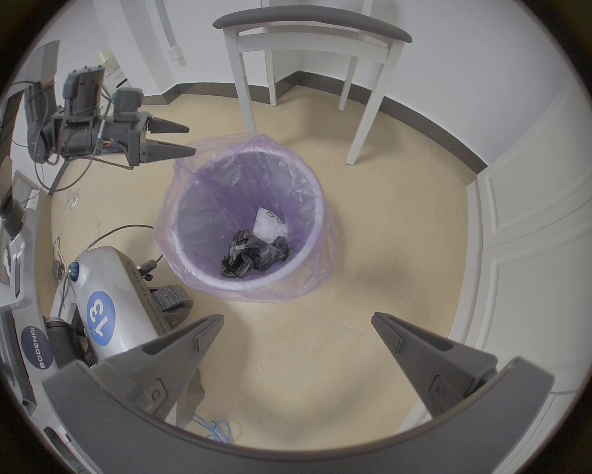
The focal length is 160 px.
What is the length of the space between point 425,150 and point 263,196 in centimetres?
81.6

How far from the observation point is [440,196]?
504 mm

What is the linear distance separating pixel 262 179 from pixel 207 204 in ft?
0.365

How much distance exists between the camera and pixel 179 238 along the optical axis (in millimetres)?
198

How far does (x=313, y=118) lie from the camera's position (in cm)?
60.8

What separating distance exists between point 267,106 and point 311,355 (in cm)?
100.5

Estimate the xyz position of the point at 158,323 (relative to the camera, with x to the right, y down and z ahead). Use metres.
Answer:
(-0.237, 0.148, 0.199)

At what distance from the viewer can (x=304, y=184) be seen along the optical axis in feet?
0.750

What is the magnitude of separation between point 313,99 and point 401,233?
767 millimetres

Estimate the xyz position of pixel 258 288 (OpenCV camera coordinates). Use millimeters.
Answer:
(-44, 61, 183)

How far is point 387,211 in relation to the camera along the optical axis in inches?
18.78

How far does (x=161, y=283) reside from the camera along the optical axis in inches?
15.70

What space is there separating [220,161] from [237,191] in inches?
2.76

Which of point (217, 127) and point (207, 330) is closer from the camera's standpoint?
point (207, 330)

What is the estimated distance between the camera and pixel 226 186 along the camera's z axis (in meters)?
0.274

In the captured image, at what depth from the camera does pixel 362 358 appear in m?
0.353

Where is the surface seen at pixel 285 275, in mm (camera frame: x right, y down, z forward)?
(-12, 46, 187)

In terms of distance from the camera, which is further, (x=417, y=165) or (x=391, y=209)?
(x=417, y=165)

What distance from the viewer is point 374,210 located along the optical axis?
47.7 cm

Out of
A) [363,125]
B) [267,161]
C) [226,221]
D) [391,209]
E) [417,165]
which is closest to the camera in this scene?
[267,161]

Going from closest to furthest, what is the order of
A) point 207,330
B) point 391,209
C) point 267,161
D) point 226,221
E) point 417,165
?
point 207,330 → point 267,161 → point 226,221 → point 391,209 → point 417,165

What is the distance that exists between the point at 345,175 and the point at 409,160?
335 mm
